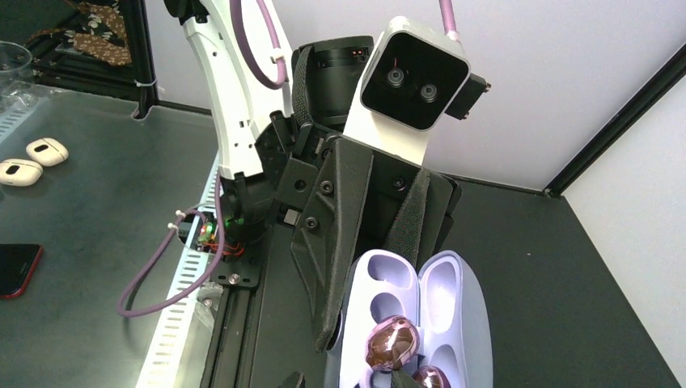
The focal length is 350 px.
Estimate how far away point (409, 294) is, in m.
0.130
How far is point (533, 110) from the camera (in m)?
0.765
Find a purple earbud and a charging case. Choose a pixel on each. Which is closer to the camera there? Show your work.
Purple earbud: at (394, 337), depth ≈ 10.9 cm
Charging case: at (434, 295), depth ≈ 12.9 cm
Comparison: 10.9 < 12.9
Closer: purple earbud
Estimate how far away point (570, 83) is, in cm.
71.6
